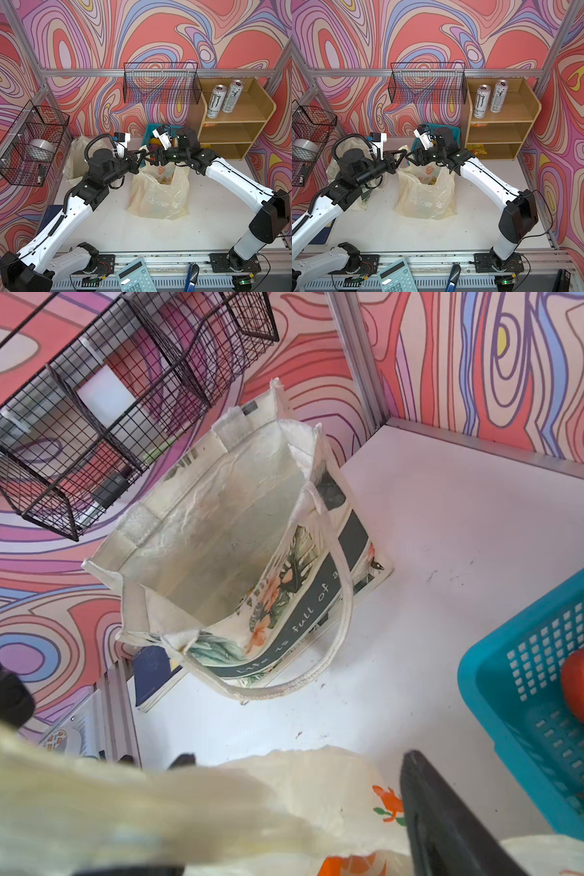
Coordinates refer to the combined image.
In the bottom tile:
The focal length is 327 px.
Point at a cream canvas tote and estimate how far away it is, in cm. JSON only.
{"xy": [213, 554], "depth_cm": 45.2}
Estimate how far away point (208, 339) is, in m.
0.50
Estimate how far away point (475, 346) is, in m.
0.46
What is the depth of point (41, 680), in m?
0.62
